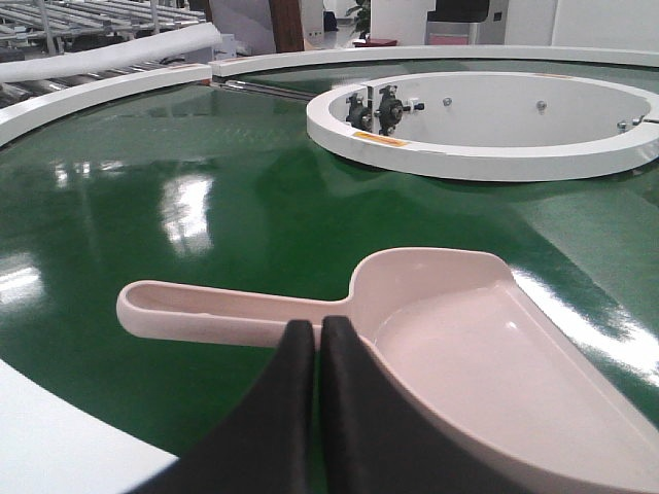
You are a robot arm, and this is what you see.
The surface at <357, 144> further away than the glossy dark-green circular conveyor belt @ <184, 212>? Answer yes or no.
Yes.
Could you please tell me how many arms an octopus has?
Eight arms.
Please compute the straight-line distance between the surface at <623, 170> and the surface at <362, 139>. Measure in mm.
328 millimeters.
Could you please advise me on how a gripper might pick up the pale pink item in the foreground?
Grip it gently by its raised rim and lift slowly, keeping it level.
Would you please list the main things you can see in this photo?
I can see a pale pink item with raised rims, a shiny dark-green surface, white curved borders, some dark metal fittings and dark gripper parts at the bottom edge.
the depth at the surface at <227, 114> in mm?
1014 millimeters.
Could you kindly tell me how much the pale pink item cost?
I'm sorry, but I can't tell its price from a photo.
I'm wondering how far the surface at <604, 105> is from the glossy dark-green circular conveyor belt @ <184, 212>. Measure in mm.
820 millimeters.
